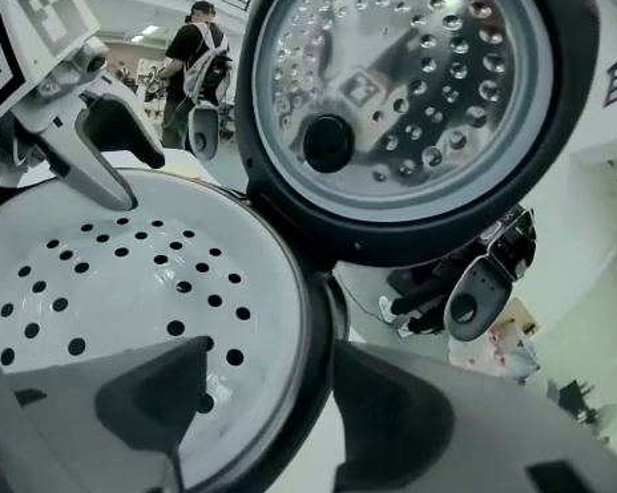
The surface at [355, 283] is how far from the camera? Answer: approximately 1.85 m
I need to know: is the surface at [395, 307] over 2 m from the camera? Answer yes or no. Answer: no
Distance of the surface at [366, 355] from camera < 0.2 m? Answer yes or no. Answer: yes
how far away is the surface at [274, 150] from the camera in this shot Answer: approximately 0.17 m
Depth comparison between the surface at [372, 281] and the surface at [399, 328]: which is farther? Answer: the surface at [372, 281]
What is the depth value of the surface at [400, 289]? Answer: approximately 2.04 m
